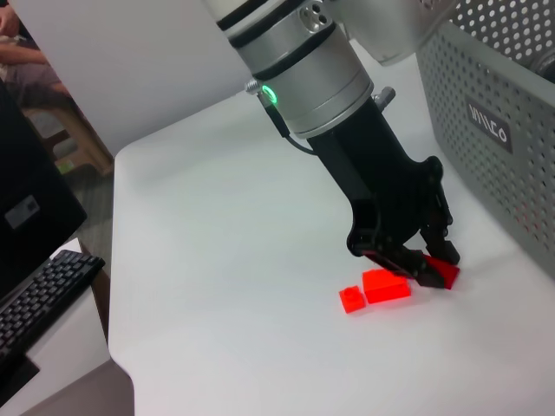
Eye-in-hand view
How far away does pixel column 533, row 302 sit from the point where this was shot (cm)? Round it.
35 cm.
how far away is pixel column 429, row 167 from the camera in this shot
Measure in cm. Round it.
33 cm.
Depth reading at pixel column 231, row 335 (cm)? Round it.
43 cm.
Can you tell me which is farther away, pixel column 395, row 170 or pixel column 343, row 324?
Pixel column 343, row 324.
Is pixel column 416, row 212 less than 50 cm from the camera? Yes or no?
Yes.
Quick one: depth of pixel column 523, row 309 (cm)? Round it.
35 cm.
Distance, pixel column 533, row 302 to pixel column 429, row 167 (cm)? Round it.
12 cm.
